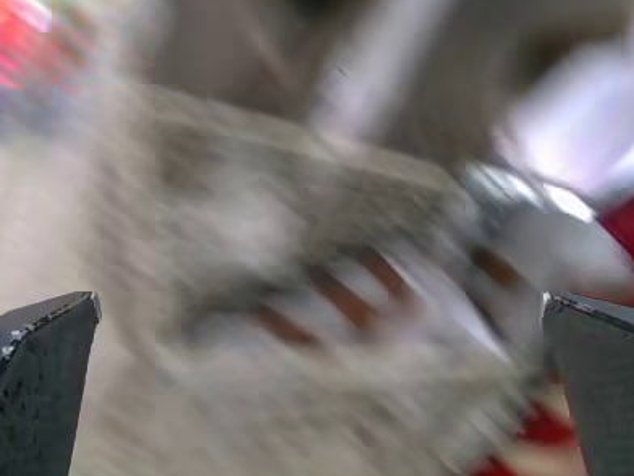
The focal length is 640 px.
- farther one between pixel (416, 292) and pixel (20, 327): pixel (416, 292)
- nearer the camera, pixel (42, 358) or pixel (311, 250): pixel (42, 358)
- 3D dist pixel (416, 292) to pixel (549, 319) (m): 0.163
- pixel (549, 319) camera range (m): 0.110
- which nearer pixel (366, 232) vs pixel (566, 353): pixel (566, 353)
